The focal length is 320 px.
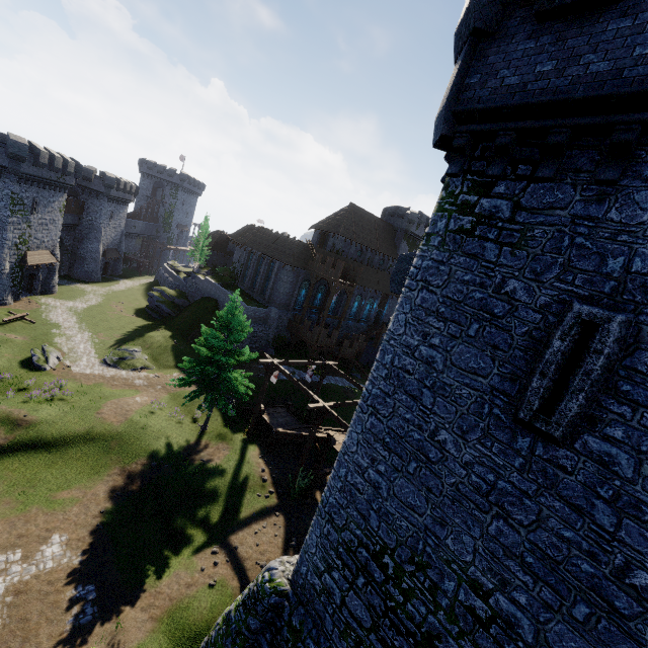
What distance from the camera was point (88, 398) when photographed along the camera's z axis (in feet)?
78.3

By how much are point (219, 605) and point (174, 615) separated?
1778mm

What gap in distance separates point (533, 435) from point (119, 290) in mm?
61839

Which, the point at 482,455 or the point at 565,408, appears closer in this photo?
the point at 565,408

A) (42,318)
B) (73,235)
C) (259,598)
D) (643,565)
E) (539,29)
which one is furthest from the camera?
(73,235)

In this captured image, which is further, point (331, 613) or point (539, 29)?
point (331, 613)

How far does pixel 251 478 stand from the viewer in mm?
21297

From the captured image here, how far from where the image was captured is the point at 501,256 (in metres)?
6.88

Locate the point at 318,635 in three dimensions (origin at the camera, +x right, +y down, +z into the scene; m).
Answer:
(-0.16, 8.95, 9.31)

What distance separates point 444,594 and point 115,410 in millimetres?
24303

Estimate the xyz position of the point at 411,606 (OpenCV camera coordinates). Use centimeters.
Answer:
(202, 654, 748)

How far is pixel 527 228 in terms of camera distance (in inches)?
260

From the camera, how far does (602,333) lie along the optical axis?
5.39 m

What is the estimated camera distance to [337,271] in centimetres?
3688

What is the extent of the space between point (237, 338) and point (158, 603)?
14.0m

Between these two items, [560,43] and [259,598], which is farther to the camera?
[259,598]

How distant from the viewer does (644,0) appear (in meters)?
5.27

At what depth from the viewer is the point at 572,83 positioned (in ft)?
19.3

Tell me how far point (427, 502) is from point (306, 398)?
89.7 feet

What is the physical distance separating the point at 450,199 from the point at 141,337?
129ft

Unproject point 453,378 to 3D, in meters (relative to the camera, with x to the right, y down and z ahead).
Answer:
(2.93, 1.23, 7.36)

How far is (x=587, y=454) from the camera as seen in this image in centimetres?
555

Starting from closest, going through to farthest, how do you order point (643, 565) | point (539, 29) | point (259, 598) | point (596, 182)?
point (643, 565) → point (596, 182) → point (539, 29) → point (259, 598)
